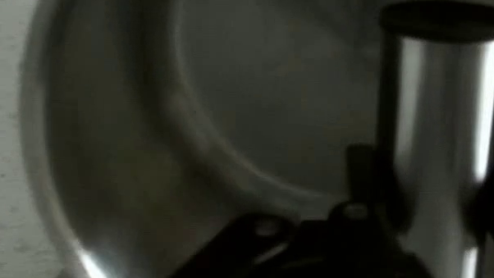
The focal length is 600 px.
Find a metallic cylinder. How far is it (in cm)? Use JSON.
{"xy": [443, 34], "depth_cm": 13.9}
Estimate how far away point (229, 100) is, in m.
0.24
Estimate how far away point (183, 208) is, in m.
0.22
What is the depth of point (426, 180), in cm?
15.2
